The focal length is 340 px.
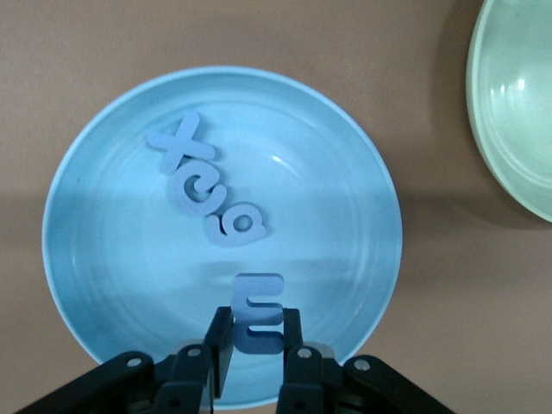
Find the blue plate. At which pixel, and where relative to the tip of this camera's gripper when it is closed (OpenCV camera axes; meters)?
(345, 216), offset (0.052, -0.059, 0.043)

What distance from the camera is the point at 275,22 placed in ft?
0.62

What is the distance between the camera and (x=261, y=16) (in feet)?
0.62

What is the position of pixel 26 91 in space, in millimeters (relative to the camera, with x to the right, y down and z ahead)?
(-139, -66, 183)

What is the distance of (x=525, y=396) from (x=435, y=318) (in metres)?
0.11

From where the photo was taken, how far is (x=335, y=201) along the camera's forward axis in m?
0.21

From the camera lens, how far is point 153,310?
207 mm

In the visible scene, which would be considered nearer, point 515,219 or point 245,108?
point 245,108

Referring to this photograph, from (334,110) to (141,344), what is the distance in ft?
0.58

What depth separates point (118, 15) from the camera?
0.593 feet

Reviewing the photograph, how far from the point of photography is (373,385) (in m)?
0.10

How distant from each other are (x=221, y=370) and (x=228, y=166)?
0.11 meters

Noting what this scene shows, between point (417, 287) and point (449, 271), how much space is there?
0.085 feet

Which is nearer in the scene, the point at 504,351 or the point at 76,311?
the point at 76,311

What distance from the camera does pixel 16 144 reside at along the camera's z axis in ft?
0.61

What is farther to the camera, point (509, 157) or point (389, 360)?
point (389, 360)

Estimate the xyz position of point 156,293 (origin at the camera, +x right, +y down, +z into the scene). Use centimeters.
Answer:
(-7.6, 5.1, 20.7)

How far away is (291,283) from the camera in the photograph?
21.5 cm
